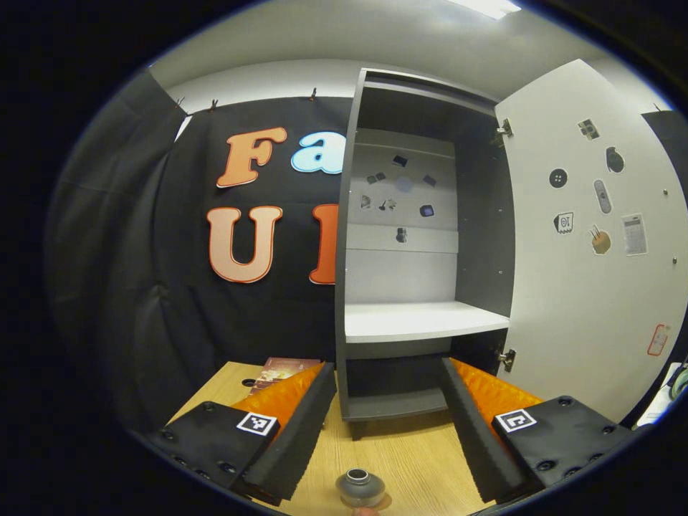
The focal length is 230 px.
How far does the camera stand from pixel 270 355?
0.786 m

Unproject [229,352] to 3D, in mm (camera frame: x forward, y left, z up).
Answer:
(796, 495, -435)

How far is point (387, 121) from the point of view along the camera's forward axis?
0.570 m

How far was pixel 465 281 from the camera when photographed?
58.2cm

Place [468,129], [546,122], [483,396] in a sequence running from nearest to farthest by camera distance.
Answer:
[483,396] < [546,122] < [468,129]

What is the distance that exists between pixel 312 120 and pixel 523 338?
1.131 metres

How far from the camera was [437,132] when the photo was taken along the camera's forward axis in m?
0.589

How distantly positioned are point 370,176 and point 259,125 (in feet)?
2.123

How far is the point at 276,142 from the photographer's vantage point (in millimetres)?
823

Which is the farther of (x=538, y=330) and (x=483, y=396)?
(x=538, y=330)

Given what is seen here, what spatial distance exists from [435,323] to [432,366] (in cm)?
26.0

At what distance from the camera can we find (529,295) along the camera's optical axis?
320 mm

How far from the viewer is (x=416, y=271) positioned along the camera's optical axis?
24.98 inches

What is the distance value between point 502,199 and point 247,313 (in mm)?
901

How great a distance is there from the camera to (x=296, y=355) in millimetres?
785

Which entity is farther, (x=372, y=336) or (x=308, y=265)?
(x=308, y=265)

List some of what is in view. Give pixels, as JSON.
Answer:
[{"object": "tabletop", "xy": [415, 458]}]

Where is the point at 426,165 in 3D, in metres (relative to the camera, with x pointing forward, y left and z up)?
(0.655, -0.257, 0.347)
